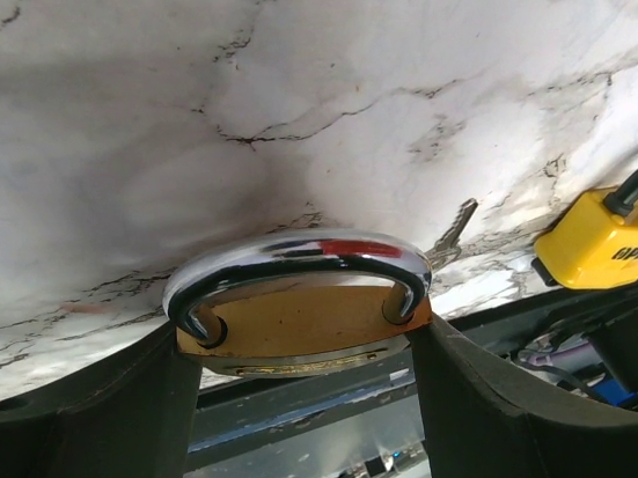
what depth is pixel (283, 110) at
Answer in a sentence.
Answer: That's 9.4 cm.
Let me know the depth of pixel (221, 82). Answer in a sentence.
Answer: Its depth is about 8.4 cm.
Please determine how far apart pixel (283, 110) and pixel (254, 306) are. Answer in a sentence.
Answer: My estimate is 6.2 cm.
Say whether pixel (337, 410) sits closer to the lens than pixel (225, 88) does. (Y/N)
Answer: N.
For this image, determine the depth of pixel (457, 475). Tell me briefly.
Answer: Maybe 8.5 cm.
Where along the depth axis is pixel (388, 76), counting from the camera? Tell me briefly.
Answer: Somewhere near 9.7 cm.
Could you estimate how far pixel (254, 306) is from the camera? Tell me briefly.
Answer: 13.4 cm from the camera.
